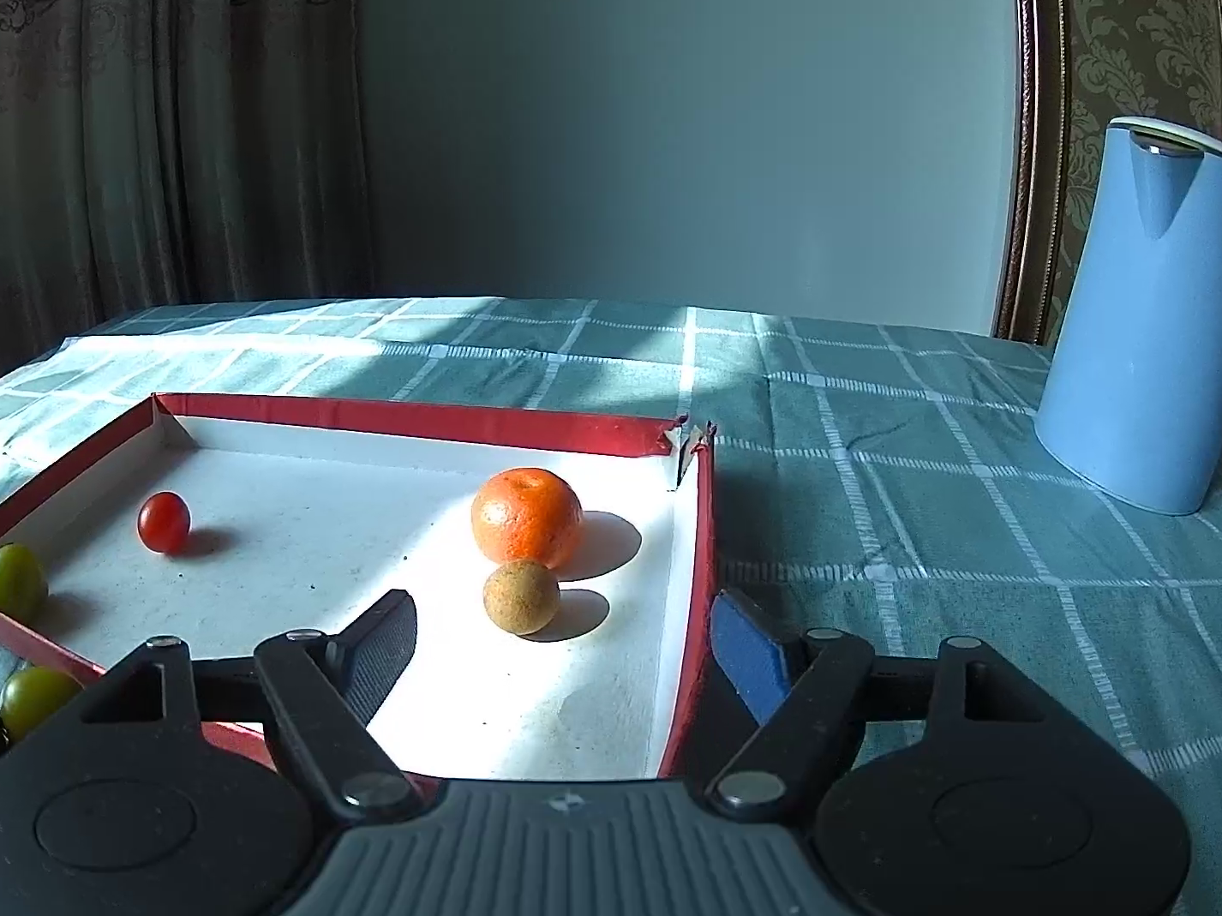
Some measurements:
1. Assuming the lens faces south, is the red cherry tomato seen at (164, 520) east or west of the small brown round fruit seen at (521, 597)?
East.
2. Suppose this photo were printed on window glass so it reads correctly from indoors. Seen from indoors, is the small brown round fruit seen at (521, 597) to the right or left of the red cherry tomato seen at (164, 520)?
Right.
